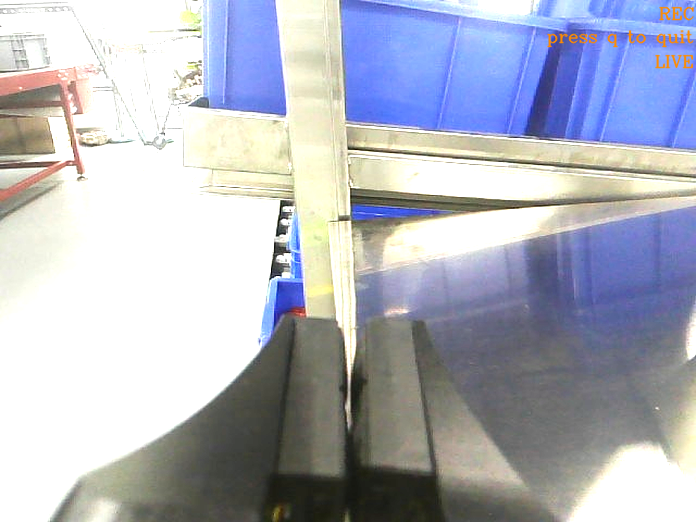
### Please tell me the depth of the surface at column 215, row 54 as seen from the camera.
Maybe 0.653 m.

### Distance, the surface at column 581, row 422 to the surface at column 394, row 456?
The distance is about 0.262 m.

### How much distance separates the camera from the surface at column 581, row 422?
About 0.293 m.

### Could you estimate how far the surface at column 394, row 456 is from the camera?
I'd say 0.074 m.

